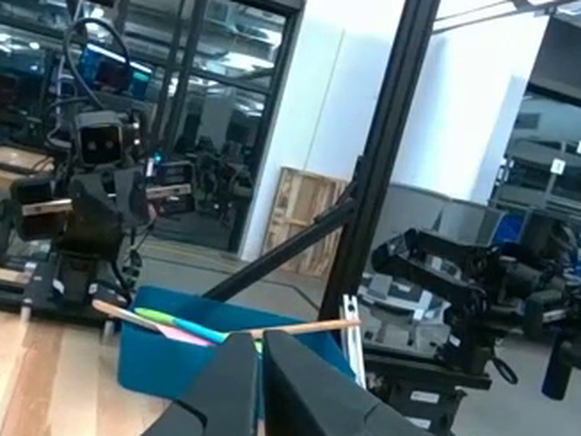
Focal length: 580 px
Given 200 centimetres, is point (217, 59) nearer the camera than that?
No
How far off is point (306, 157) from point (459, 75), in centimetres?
135.4 centimetres
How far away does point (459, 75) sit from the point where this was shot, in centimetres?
456.7 centimetres
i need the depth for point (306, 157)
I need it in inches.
201.9 inches
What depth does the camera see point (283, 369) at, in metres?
0.087 metres
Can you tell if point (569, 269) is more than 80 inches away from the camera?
No
